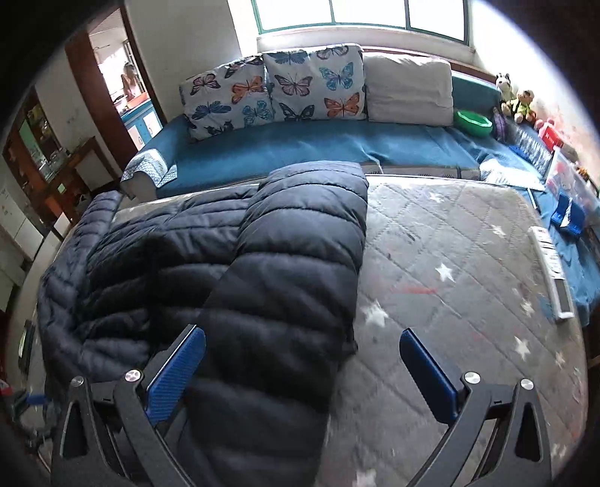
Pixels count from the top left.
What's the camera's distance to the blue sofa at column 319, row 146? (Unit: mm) 868 millimetres.
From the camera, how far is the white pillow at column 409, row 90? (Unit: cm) 84.8 centimetres.
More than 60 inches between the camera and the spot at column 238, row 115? No.
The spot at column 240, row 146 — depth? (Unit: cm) 97.1 centimetres.
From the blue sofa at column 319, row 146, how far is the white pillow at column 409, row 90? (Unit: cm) 61.6 centimetres.
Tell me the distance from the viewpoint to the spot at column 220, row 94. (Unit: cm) 96.4 centimetres.
